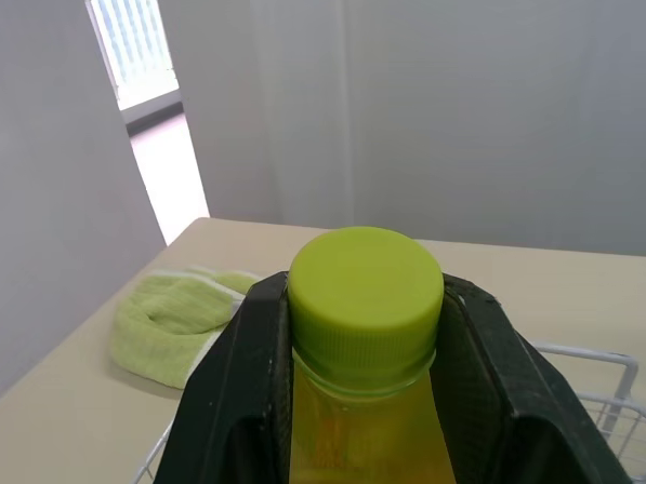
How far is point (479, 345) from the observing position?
0.067 m

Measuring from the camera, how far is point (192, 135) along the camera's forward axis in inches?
32.73

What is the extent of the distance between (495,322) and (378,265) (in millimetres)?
25

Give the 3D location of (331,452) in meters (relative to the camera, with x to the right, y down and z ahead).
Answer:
(0.002, 0.046, 0.092)

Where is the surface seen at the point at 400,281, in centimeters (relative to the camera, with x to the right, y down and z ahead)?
(1.5, 0.8, 8.2)

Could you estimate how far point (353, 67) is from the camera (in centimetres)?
78.4

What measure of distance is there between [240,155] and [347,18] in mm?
312

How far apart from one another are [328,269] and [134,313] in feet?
1.482

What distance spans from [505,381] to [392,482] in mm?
48

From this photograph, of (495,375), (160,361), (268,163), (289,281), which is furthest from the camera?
(268,163)

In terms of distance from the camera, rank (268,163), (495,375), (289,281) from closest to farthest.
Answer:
(495,375) < (289,281) < (268,163)

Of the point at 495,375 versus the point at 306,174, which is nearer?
the point at 495,375

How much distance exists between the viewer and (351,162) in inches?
34.45

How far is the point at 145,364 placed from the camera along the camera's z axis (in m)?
0.435

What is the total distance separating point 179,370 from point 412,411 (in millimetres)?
394

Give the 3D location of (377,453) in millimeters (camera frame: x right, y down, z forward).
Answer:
(12, 45, 91)

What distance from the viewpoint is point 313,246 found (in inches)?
3.61

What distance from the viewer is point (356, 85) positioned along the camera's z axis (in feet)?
2.614

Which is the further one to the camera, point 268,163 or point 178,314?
point 268,163

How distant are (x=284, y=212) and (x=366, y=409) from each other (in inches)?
29.58

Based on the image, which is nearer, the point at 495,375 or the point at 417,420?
the point at 495,375

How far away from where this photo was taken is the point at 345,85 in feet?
2.715

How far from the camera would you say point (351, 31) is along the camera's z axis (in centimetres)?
76.0
